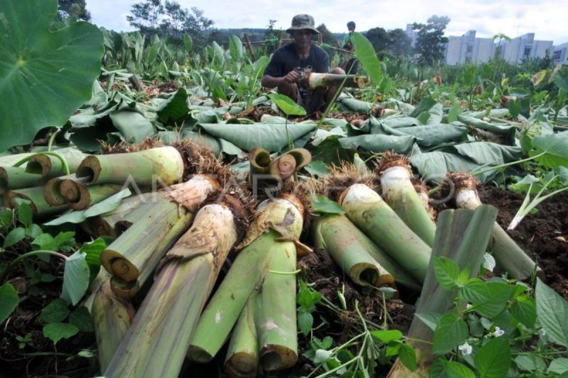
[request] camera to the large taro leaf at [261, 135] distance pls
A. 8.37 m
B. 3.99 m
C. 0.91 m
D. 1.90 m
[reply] B
